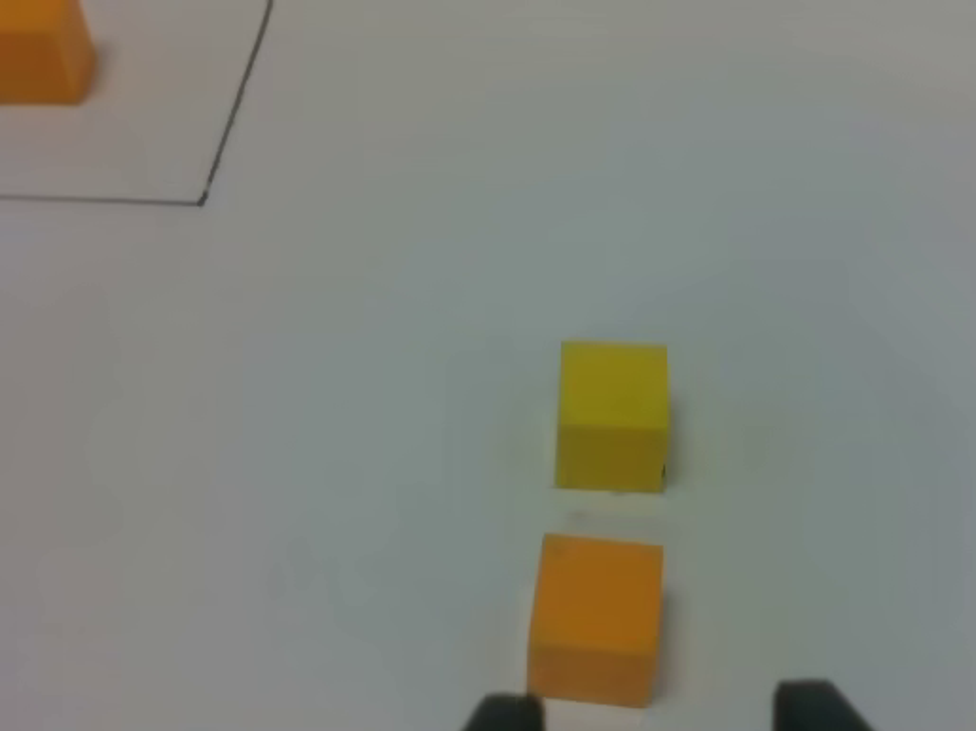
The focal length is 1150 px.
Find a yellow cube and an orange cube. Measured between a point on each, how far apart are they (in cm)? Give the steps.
Yellow cube: at (613, 417), depth ~ 41.4 cm
Orange cube: at (596, 620), depth ~ 36.3 cm
Offset in the image plane ~ 6.6 cm
Depth offset = 41.4 - 36.3 = 5.1 cm
Total distance = sqrt(offset in the image plane**2 + depth offset**2) = sqrt(6.6**2 + 5.1**2) = 8.3 cm
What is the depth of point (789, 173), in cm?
57.2
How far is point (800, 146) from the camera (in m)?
0.585
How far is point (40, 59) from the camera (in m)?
0.549
